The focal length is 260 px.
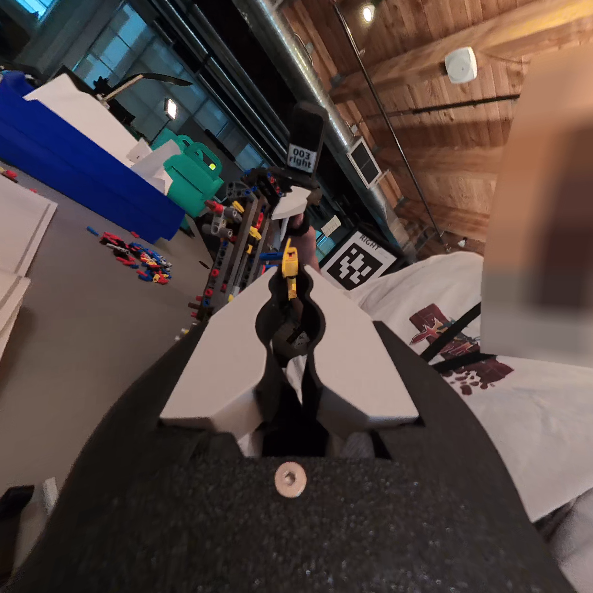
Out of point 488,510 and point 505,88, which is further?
point 505,88

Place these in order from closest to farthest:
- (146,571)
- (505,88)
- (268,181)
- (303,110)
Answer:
1. (146,571)
2. (268,181)
3. (303,110)
4. (505,88)

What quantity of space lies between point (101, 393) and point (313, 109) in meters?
0.360

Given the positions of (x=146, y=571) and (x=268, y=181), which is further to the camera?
(x=268, y=181)

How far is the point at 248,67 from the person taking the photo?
4.482 meters

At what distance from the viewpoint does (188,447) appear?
0.189 ft

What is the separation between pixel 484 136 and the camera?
3.053 metres

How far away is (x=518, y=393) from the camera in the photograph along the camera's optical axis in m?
0.292

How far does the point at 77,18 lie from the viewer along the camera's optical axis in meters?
4.444

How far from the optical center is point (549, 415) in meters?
0.269

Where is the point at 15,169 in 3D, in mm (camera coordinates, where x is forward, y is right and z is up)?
(382, -415, 188)

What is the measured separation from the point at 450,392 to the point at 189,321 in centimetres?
37.8

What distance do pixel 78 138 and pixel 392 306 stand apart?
56.5cm

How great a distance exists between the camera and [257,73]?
455.0cm

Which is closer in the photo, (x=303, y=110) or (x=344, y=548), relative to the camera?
(x=344, y=548)

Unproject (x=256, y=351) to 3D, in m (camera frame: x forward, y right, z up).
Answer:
(0.082, -0.013, -0.018)

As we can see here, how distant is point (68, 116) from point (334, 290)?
25.99 inches

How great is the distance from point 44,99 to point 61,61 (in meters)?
6.664

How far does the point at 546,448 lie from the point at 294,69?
409.5cm

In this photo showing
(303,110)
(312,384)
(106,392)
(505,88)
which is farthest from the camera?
(505,88)

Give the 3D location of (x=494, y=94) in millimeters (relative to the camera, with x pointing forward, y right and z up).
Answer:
(2597, 1941, 1980)

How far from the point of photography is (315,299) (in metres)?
0.107

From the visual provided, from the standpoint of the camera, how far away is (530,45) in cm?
183.7
